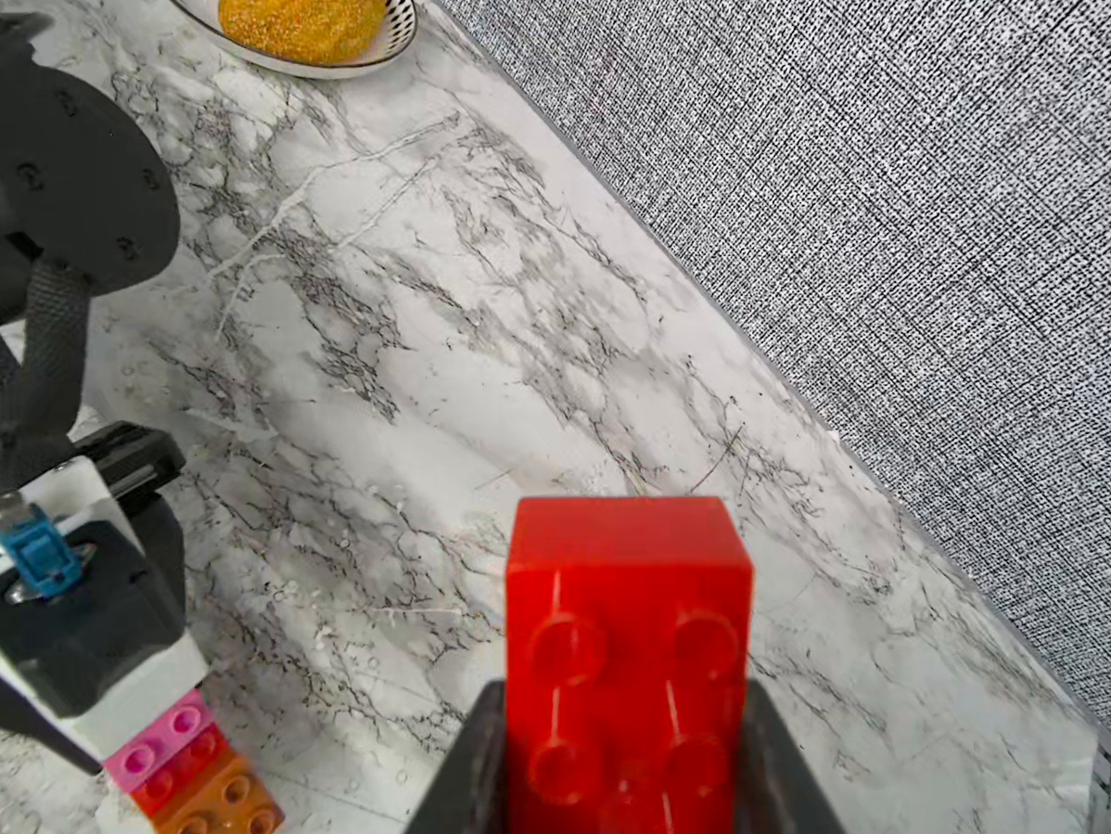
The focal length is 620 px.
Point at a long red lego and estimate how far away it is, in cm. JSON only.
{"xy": [625, 575], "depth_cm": 7.7}
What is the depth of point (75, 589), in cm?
17.4
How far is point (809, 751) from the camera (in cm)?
42.0
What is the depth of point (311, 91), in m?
0.540
